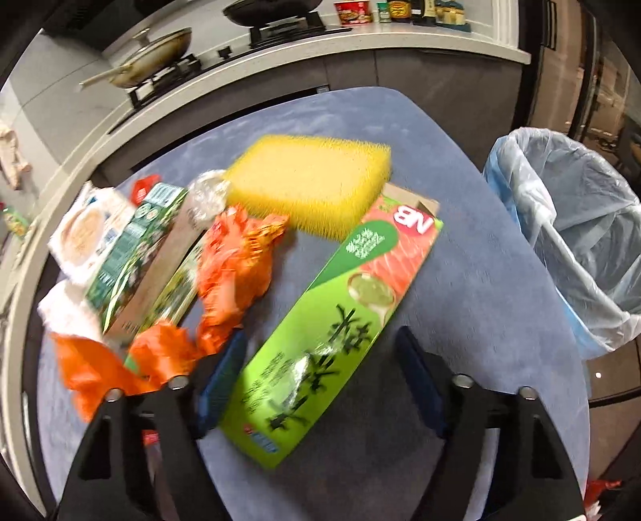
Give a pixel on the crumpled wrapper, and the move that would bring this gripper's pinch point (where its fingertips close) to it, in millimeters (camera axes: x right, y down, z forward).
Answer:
[236, 257], offset (-43, -43, -11)

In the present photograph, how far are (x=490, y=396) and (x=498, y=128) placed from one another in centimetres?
90.7

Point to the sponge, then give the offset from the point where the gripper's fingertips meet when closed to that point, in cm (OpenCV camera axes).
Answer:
(313,184), offset (-0.7, -9.0, 2.2)

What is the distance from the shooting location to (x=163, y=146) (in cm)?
49.5

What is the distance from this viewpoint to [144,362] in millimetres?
88

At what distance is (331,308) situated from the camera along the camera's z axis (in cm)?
10.8

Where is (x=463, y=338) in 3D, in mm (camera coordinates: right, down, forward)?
(74, 36, 113)

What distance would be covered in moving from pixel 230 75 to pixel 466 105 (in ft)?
2.071

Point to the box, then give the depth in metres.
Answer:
(325, 337), 0.102 metres

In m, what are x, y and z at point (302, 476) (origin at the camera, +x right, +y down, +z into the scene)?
(-0.010, 0.105, 0.094)

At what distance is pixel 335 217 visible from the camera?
0.460 feet

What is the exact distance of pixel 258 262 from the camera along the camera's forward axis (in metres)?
0.126

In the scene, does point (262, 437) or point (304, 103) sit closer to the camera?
point (262, 437)

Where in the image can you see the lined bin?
[577,241]

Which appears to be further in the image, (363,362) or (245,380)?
(363,362)

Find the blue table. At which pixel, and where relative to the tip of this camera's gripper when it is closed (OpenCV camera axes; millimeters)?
(461, 281), offset (80, -30, -1)

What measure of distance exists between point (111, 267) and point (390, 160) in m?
0.213

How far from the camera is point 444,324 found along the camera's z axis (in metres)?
0.119

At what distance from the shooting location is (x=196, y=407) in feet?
0.205

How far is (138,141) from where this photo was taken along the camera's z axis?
452mm

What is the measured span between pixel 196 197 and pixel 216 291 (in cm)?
8.9
